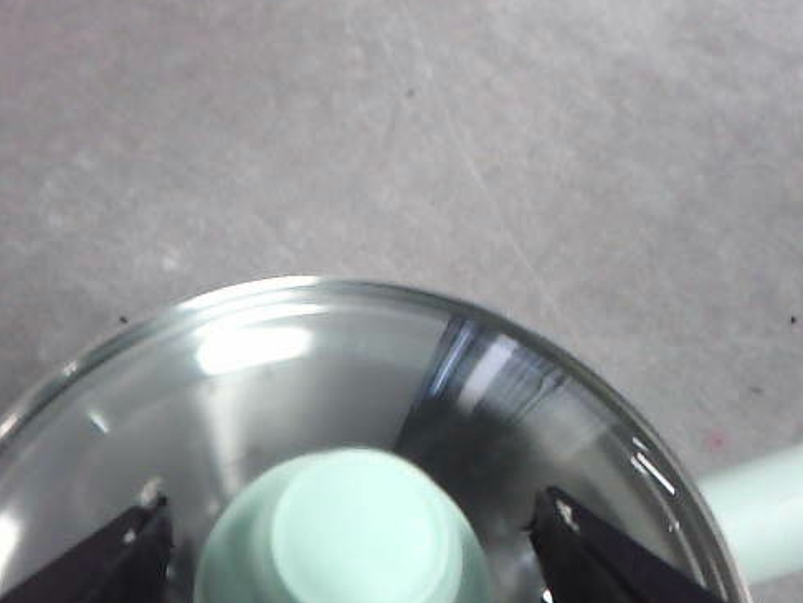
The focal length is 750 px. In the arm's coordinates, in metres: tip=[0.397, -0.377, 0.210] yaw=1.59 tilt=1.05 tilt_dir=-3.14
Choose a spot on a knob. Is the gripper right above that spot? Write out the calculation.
Knob: pixel (352, 580)
Going straight down, the gripper lands at: (360, 514)
Error right in the image ~ -0.001 m
Error up in the image ~ -0.016 m
Image right, in the arm's axes = (cos(yaw), sin(yaw)) = (cos(1.59), sin(1.59)) = (-0.019, 1.000)
Image up, in the arm's axes = (-sin(yaw), cos(yaw)) = (-1.000, -0.019)
Move = error right * image right + error up * image up = -0.001 * (-0.019, 1.000) + (-0.016) * (-1.000, -0.019) = (0.016, -0.001) m
New position = tip + move = (0.397, -0.377) + (0.016, -0.001) = (0.413, -0.378) m
Length of the move = sqrt(0.016**2 + (-0.001)**2) = 0.016 m
Lined up (within 0.02 m)? 0.016 < 0.02, so yes
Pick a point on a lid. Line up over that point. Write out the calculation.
Lid: pixel (293, 367)
Going straight down, the gripper lands at: (360, 514)
Error right in the image ~ -0.014 m
Error up in the image ~ 0.051 m
Image right, in the arm's axes = (cos(yaw), sin(yaw)) = (cos(1.59), sin(1.59)) = (-0.019, 1.000)
Image up, in the arm's axes = (-sin(yaw), cos(yaw)) = (-1.000, -0.019)
Move = error right * image right + error up * image up = -0.014 * (-0.019, 1.000) + 0.051 * (-1.000, -0.019) = (-0.051, -0.015) m
New position = tip + move = (0.397, -0.377) + (-0.051, -0.015) = (0.346, -0.392) m
Length of the move = sqrt((-0.051)**2 + (-0.015)**2) = 0.053 m
Already lined up (within 0.02 m)? 0.053 >= 0.02, so no
